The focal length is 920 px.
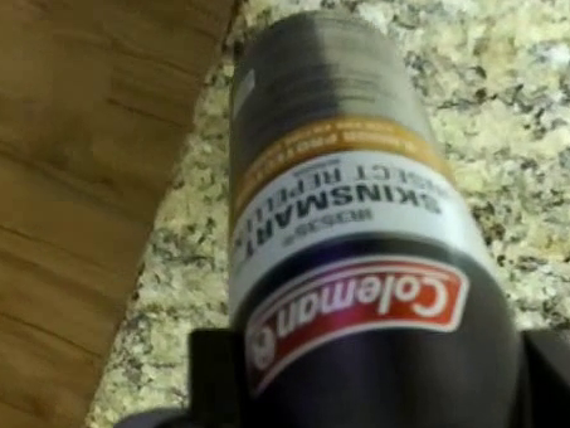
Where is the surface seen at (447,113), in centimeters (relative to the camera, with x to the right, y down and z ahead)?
(5.8, -3.6, 34.1)

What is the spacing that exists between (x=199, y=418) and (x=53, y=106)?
1223mm

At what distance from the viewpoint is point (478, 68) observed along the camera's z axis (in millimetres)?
332

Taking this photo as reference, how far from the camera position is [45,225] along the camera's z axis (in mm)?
1377

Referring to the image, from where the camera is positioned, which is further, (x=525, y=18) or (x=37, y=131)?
(x=37, y=131)

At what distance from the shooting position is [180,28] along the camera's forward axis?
1215 mm

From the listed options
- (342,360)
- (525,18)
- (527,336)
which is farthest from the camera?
(525,18)

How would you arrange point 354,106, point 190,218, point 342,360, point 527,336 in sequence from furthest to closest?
1. point 190,218
2. point 354,106
3. point 527,336
4. point 342,360

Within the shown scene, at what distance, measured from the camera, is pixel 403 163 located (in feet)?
0.586

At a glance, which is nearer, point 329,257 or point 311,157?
point 329,257

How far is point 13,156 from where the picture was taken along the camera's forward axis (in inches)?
52.62

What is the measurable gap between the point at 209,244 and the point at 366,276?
9.32 inches

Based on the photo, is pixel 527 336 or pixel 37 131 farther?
pixel 37 131

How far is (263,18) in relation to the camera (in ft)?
1.109

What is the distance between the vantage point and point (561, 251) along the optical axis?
0.352 m

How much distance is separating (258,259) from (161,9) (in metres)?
1.089

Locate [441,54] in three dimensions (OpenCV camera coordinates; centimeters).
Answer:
(5.4, -5.5, 33.3)

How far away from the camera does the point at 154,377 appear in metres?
0.415

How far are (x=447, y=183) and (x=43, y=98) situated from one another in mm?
1178

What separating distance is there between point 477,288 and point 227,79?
21.3cm

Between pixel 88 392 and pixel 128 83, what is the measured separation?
542 millimetres

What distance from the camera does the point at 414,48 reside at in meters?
0.334

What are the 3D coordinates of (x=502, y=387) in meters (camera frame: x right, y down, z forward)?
(0.033, 0.027, 0.142)
